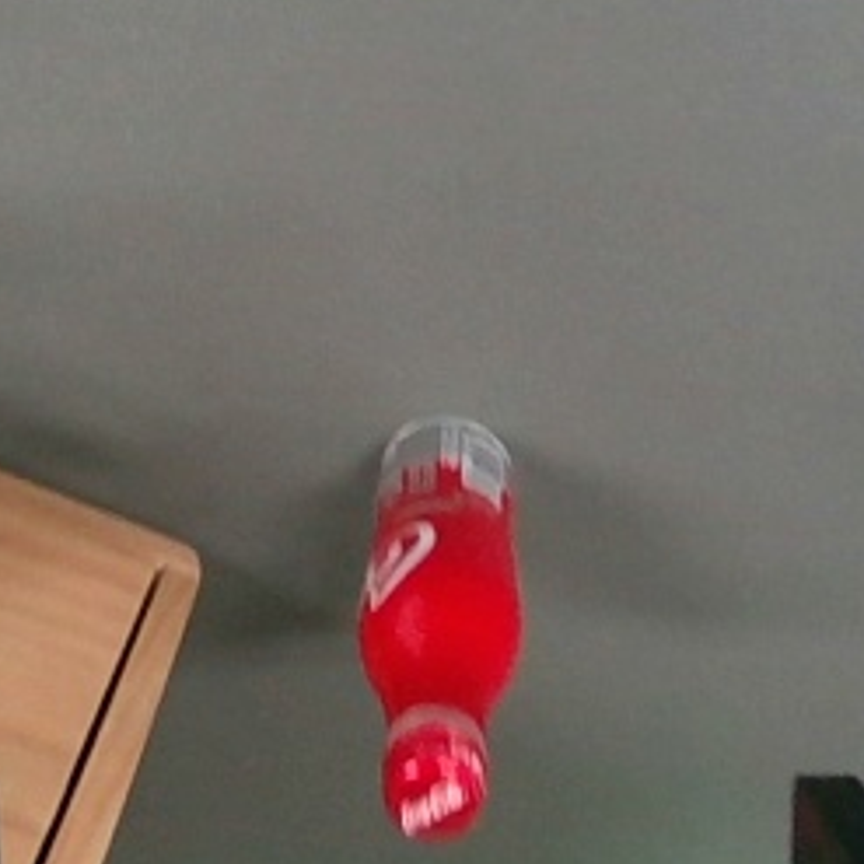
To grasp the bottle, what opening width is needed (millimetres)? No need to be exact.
49 mm
